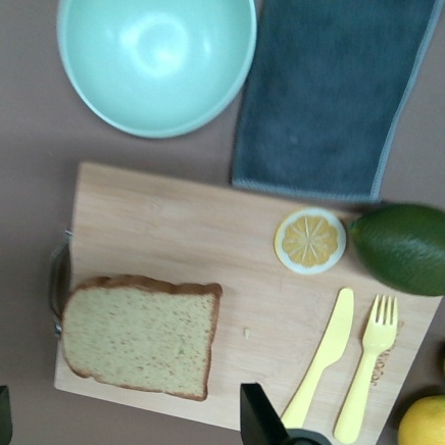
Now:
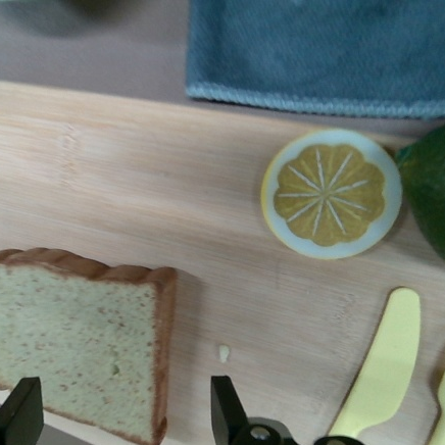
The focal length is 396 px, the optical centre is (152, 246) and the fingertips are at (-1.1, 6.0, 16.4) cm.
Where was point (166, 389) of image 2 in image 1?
[210, 360]
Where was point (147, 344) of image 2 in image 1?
[205, 332]
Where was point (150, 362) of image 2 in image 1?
[206, 343]
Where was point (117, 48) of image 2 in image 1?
[188, 153]
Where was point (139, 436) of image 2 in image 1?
[193, 393]
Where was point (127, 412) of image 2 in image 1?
[186, 379]
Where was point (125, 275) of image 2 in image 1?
[192, 289]
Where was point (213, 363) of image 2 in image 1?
[240, 340]
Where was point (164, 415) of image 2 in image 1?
[208, 378]
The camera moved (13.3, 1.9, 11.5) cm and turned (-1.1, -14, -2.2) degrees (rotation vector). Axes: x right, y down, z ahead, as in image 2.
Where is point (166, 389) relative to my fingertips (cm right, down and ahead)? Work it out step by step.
Same point in image 1: (210, 360)
Lens distortion: small
Corrected for the turn = (210, 360) rotated by (1.1, 14, 2.2) degrees = (309, 363)
Disparity in x = 309 − 166 = 143 px
Pixels from centre = 309 − 152 = 157 px
Depth = (focal length × move right − pixels from centre × move ahead) ÷ disparity = (396 × 13.3 − 157 × 11.5) ÷ 143 = (5266.8 − 1805.5) ÷ 143 = 3461.3 ÷ 143 = 24.2 cm
Right of the camera = (x − centre x) × depth ÷ focal length = (166 − 152) × 24.2 ÷ 396 = 0.9 cm
Down from the camera = (y − centre y) × depth ÷ focal length = (389 − 246) × 24.2 ÷ 396 = 8.7 cm
Offset = (right, down, depth) − fingertips = (0.9, 8.7, 24.2) − (-1.1, 6.0, 16.4) = (2.0, 2.7, 7.8) cm
Would closing now pinch that exact spot? no
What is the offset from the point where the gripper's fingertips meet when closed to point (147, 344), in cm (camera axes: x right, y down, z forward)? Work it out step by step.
Same point in image 1: (205, 332)
Lens distortion: small
Corrected for the turn = (205, 332) rotated by (1.1, 14, 2.2) degrees = (305, 333)
Disparity in x = 305 − 147 = 158 px
Pixels from centre = 305 − 152 = 153 px
Depth = (focal length × move right − pixels from centre × move ahead) ÷ disparity = (396 × 13.3 − 153 × 11.5) ÷ 158 = (5266.8 − 1759.5) ÷ 158 = 3507.3 ÷ 158 = 22.2 cm
Right of the camera = (x − centre x) × depth ÷ focal length = (147 − 152) × 22.2 ÷ 396 = -0.3 cm
Down from the camera = (y − centre y) × depth ÷ focal length = (344 − 246) × 22.2 ÷ 396 = 5.5 cm
Offset = (right, down, depth) − fingertips = (-0.3, 5.5, 22.2) − (-1.1, 6.0, 16.4) = (0.8, -0.5, 5.8) cm
Would closing now pinch that exact spot? no
